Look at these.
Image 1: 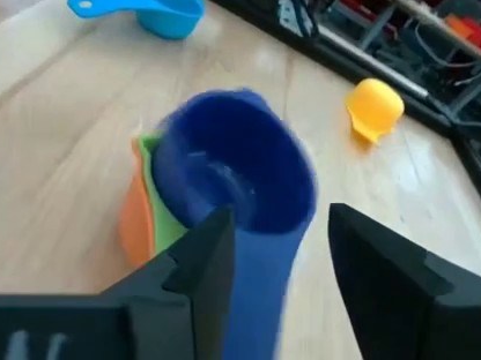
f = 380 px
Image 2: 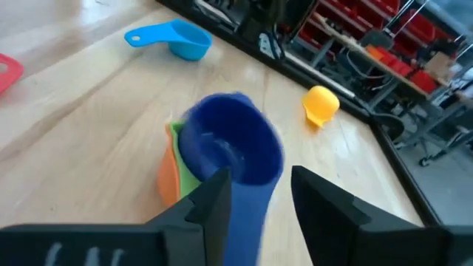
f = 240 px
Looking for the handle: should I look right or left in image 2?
left
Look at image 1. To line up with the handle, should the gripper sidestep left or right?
left
